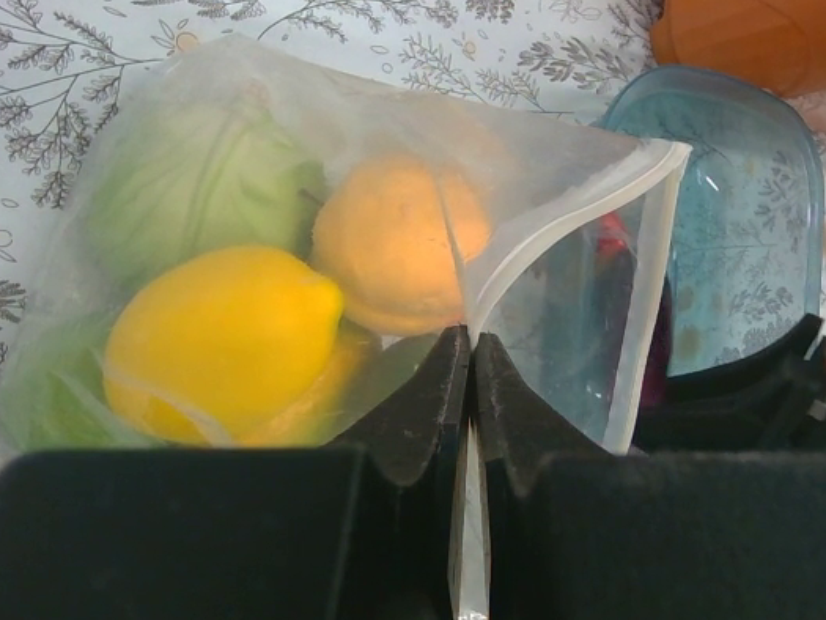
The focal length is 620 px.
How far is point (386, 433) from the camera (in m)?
0.083
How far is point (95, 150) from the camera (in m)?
0.287
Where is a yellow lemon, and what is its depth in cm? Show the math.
Pixel: (225, 339)
Edges: (161, 436), (280, 251)
Size in the image = √((280 − 161)² + (436 − 251)²) = 220 px
Real size ≈ 7.6 cm
Depth = focal length × real size / size in the image = 620 × 7.6 / 220 = 21.4 cm
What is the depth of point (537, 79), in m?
0.429
